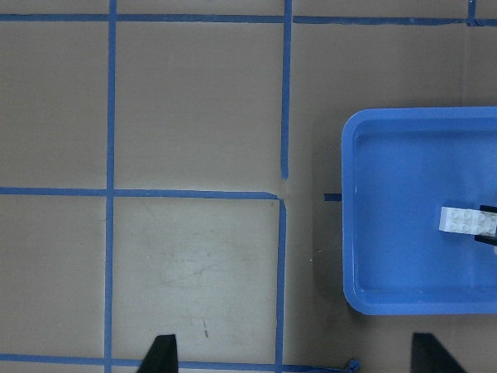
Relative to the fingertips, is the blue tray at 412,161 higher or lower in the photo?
higher
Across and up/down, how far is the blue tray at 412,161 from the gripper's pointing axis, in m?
0.183 m right, 0.068 m up
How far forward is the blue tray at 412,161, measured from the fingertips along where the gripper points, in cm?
37.5 cm
